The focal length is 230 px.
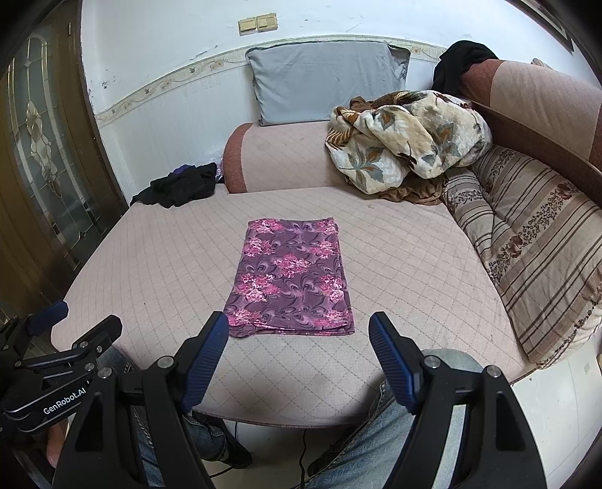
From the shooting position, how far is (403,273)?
1.472 feet

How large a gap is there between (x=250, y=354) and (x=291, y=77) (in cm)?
93.2

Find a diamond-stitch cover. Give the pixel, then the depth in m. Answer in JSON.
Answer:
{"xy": [414, 271], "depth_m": 0.447}

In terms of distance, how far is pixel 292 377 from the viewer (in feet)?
1.070

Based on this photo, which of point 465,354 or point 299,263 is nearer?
point 465,354

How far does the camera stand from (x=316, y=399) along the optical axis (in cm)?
30.0

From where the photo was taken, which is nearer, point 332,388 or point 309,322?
point 332,388

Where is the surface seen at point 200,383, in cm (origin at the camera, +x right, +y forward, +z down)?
(-4.0, 7.7, 5.4)

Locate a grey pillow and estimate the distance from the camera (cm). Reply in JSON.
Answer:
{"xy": [324, 79], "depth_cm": 71.3}

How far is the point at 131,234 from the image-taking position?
71.1cm

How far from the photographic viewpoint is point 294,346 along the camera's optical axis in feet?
1.185

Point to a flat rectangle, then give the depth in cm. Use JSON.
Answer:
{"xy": [294, 278], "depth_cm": 43.1}

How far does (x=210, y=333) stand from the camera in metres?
0.097

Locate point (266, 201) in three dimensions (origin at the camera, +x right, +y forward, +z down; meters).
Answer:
(-0.108, 0.765, -0.172)

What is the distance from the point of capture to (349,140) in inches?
27.31

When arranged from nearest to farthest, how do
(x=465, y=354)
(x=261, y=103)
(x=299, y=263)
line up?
(x=465, y=354), (x=299, y=263), (x=261, y=103)

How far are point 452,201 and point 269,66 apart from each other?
0.842 metres

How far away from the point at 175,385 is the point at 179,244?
25.10 inches

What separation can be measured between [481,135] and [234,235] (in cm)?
80.2

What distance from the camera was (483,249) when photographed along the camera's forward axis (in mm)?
433
